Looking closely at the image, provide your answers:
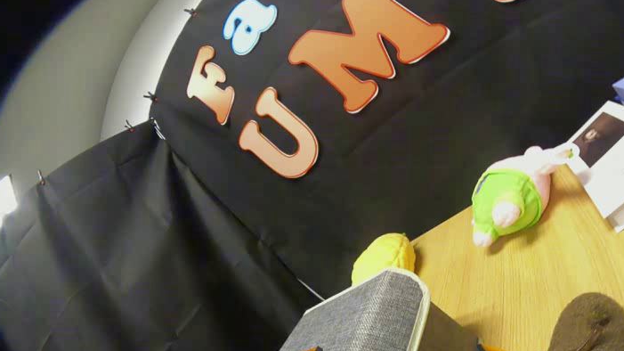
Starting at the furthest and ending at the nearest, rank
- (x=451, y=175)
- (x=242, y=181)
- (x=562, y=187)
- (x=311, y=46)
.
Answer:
(x=242, y=181) > (x=311, y=46) > (x=451, y=175) > (x=562, y=187)

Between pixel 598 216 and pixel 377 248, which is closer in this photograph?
pixel 598 216

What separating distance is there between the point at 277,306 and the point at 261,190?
49.1 cm

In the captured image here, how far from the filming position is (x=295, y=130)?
2.926 ft

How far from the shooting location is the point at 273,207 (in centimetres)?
109.5

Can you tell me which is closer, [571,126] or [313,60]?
[571,126]

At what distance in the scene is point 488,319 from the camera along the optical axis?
10.50 inches

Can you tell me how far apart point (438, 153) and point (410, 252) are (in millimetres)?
300

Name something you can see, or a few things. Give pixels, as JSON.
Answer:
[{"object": "black cloth wall", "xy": [116, 271]}]

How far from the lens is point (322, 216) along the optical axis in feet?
3.224

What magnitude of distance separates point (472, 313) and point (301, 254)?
844 millimetres

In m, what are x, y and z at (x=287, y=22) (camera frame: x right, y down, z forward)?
(-0.111, -0.521, 0.757)

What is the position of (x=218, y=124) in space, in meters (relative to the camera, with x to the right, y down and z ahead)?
(-0.369, -0.234, 1.082)

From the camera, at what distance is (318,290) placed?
3.572ft

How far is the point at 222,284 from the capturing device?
97.4 cm

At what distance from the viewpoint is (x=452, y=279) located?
41.7 cm

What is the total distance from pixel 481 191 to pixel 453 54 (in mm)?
406

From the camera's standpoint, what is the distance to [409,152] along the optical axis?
0.723 metres
